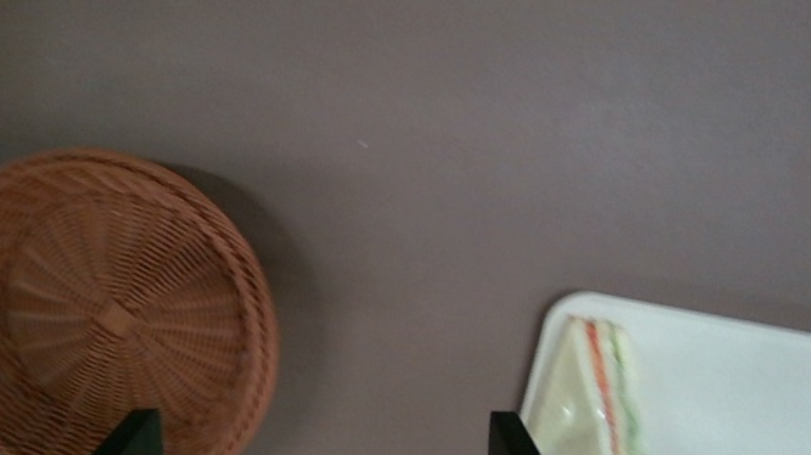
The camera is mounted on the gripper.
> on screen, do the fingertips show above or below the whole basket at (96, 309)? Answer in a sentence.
In the frame, the fingertips are below the whole basket at (96, 309).
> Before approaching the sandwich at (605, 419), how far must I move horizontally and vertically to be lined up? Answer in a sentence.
That's 8.0in right and 5.5in down.
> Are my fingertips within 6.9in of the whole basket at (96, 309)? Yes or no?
no
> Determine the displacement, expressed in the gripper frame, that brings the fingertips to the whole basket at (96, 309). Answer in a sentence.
Move 8.8in left, 2.4in down and 12.2in forward.
